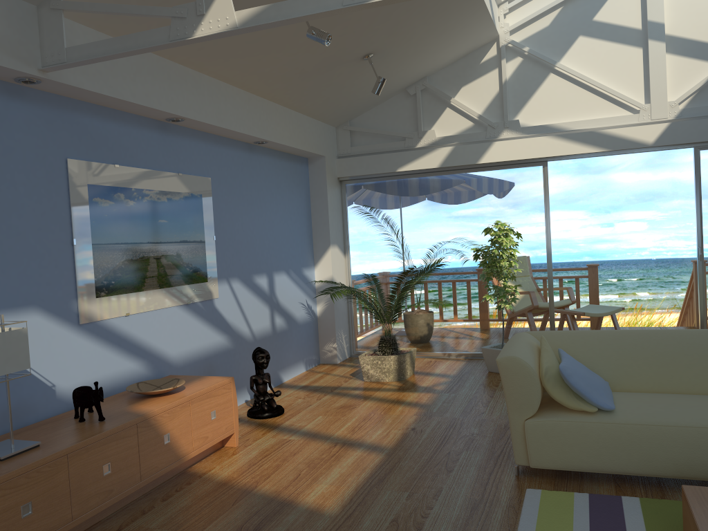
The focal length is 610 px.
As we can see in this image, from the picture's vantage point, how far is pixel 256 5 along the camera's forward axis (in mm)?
3844

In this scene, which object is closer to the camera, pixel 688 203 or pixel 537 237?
pixel 537 237

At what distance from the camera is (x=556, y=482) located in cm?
314

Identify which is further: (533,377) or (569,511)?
(533,377)

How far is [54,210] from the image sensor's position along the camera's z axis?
335 cm

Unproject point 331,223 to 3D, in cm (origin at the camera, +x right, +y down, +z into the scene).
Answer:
(-24, -45, 652)

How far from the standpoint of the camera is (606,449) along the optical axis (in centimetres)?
301

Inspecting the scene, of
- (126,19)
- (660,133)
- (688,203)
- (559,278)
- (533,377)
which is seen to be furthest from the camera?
(688,203)

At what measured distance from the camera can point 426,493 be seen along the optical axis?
3099mm

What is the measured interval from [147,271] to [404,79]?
11.2 feet

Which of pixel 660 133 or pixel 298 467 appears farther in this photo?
pixel 660 133

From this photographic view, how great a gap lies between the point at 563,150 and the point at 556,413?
3.44 meters

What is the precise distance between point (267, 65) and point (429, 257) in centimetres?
277

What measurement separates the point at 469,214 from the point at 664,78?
2.16 metres

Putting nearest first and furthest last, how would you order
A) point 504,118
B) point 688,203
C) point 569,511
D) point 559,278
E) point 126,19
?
point 569,511 → point 126,19 → point 504,118 → point 559,278 → point 688,203

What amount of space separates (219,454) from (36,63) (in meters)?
2.45

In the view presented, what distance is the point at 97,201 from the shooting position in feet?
11.9

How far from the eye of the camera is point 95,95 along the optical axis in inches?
136

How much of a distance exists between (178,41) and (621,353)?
9.64ft

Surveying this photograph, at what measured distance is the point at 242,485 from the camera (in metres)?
3.35

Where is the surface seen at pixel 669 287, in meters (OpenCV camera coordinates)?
(5.98, 0.43, 11.61)

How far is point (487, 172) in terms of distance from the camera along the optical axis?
628 cm

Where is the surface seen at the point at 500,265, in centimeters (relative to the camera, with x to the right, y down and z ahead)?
(132, 0, 549)
